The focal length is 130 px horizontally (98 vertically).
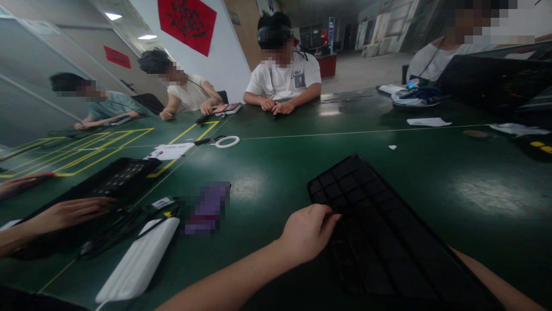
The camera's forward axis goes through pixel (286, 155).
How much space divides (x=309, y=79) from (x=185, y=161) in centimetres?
97.4

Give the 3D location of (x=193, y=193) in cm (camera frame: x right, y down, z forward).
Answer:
(-28.0, 15.4, 40.6)

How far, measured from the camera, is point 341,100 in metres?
0.82

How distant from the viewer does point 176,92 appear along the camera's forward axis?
1.26 metres

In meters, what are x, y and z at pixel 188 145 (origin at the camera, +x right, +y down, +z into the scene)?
(-0.489, -0.064, 0.674)

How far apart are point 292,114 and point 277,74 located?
51.6 centimetres

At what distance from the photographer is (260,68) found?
0.94m

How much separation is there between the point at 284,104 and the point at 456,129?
2.329 ft

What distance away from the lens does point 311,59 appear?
858mm

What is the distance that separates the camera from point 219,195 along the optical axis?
39.7 cm

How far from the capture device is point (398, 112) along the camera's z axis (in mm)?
586

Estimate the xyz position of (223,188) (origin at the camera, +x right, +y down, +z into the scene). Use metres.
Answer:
(-0.185, 0.131, 0.398)

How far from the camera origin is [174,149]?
26.57 inches

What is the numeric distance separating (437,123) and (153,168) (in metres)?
1.08

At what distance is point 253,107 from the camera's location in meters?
0.99

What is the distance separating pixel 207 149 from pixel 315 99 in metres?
0.75

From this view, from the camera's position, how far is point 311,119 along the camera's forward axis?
67.3 centimetres

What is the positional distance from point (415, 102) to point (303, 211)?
708 millimetres
